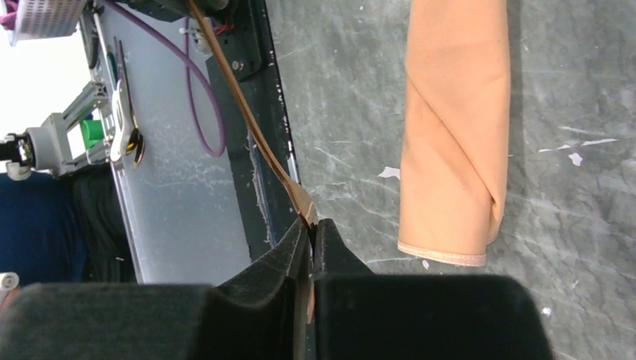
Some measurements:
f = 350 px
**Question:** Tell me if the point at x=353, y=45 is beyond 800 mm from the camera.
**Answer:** No.

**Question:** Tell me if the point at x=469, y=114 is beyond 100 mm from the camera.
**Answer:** Yes.

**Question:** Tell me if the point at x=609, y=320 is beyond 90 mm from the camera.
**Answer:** Yes.

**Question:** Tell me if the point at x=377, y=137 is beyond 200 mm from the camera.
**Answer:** Yes.

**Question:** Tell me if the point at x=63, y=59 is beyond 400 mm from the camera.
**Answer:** Yes.

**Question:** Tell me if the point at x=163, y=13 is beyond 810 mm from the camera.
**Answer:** No.

